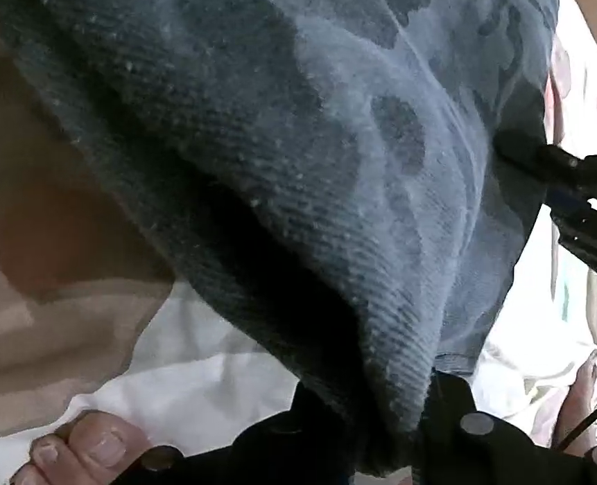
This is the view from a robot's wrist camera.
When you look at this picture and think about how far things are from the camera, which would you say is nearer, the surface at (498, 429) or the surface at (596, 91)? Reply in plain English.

The surface at (498, 429), I think.

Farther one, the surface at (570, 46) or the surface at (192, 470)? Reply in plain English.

The surface at (570, 46) is the farther one.

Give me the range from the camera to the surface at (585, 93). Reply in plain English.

About 399mm.

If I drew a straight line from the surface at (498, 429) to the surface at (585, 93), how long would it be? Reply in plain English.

Looks like 494mm.

